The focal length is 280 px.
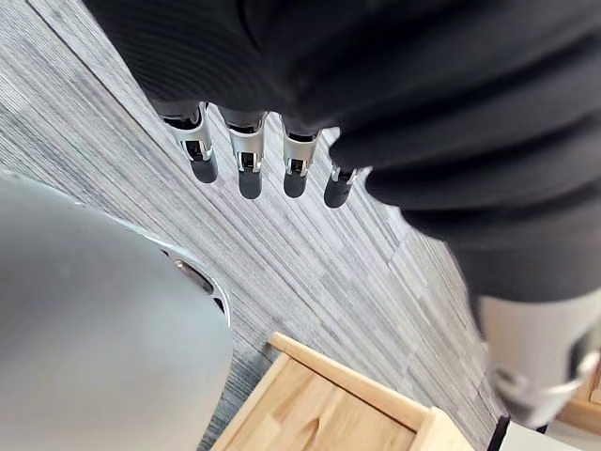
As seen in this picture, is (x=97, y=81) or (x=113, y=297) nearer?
(x=113, y=297)

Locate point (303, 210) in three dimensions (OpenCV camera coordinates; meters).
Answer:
(-0.011, -0.061, 0.728)

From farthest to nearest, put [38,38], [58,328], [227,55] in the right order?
[38,38]
[58,328]
[227,55]

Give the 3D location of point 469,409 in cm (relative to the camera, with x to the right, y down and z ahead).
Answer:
(65.2, 70.5, 115.0)

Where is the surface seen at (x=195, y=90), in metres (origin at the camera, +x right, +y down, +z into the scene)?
(-0.030, -0.039, 0.077)

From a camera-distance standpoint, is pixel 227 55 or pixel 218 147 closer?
pixel 227 55

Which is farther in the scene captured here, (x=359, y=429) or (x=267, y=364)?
(x=267, y=364)

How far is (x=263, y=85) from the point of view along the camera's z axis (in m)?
0.06

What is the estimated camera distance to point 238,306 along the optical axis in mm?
626

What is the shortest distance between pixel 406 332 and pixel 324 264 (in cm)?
41.1

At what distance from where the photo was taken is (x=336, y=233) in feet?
2.58

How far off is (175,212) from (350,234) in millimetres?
464

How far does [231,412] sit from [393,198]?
2.279 ft

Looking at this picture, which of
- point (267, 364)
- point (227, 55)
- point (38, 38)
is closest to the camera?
point (227, 55)

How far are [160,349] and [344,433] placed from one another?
0.43 metres

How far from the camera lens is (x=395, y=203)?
6.8 centimetres

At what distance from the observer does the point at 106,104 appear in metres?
0.49

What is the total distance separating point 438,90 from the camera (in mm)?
45

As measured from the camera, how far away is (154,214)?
1.754ft

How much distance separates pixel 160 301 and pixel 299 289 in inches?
22.75

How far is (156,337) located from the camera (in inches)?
5.53

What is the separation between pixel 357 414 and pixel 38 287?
47.6cm

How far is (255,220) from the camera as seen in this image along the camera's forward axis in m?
0.65
